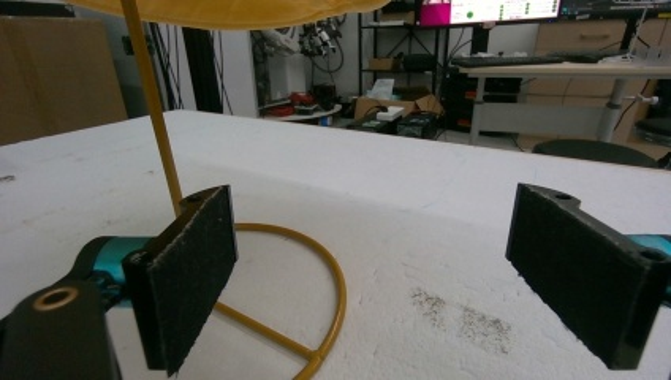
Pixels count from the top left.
3D dist point (450, 87) to point (654, 70)	156.1 centimetres.
point (130, 136) depth estimate	52.0 centimetres.
measured depth of point (513, 277)	20.2 centimetres.
point (654, 70)/point (450, 87) farther from lens	Point (450, 87).
point (65, 222) farther than point (272, 314) by	9.9 centimetres.
